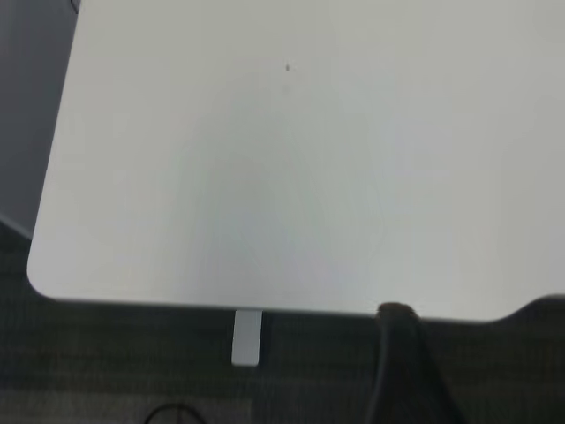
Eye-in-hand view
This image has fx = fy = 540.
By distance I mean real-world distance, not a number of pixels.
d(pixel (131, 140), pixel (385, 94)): 0.24m
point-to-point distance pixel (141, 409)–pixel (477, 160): 0.93m
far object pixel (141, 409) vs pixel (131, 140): Pixel (141, 409)
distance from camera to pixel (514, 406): 1.10m
